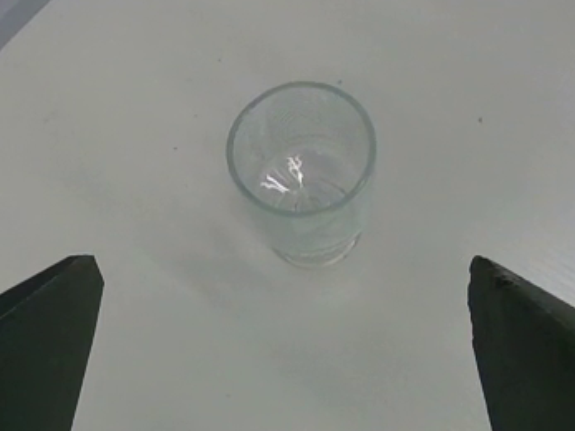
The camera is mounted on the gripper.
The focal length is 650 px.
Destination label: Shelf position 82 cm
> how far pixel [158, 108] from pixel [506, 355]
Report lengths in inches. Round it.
Approximately 14in
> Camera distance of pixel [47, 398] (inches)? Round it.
Approximately 5in
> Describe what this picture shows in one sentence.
A clear, empty-looking glass stands upright on a pale surface, with two dark gripper fingers at the lower left and right edges.
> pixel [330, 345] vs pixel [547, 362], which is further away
Pixel [330, 345]
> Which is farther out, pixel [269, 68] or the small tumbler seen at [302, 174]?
Pixel [269, 68]
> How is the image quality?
Slightly soft, low contrast
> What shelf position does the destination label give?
82 cm
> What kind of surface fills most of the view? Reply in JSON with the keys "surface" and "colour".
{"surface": "flat, smooth tabletop", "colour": "off-white"}
